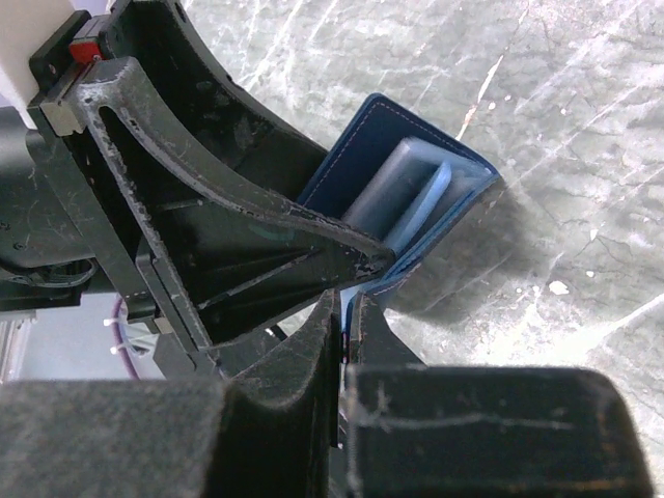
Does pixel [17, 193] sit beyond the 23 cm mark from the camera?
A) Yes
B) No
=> B
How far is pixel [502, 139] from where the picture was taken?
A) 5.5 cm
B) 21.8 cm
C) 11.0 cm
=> B
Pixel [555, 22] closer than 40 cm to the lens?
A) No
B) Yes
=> B
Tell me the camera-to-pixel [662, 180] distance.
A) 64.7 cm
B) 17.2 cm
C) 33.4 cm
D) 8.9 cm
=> B
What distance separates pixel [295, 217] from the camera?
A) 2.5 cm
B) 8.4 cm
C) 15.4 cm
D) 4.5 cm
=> C
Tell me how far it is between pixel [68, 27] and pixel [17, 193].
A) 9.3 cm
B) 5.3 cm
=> B
